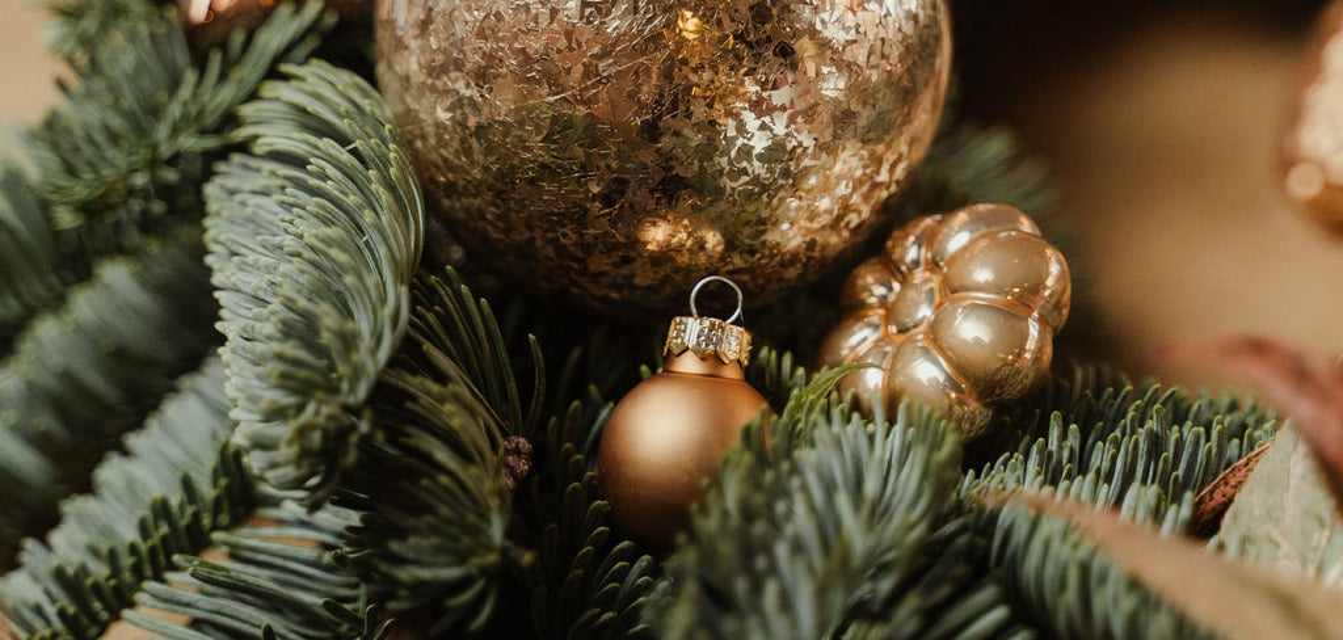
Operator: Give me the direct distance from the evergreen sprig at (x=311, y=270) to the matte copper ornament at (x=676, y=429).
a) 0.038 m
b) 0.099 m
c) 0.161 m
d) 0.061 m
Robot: d
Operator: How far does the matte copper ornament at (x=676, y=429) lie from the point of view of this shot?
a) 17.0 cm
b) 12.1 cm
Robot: a
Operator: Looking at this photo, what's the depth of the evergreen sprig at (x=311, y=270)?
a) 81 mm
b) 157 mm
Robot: b
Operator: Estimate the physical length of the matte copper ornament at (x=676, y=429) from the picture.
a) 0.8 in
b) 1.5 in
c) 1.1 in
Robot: b
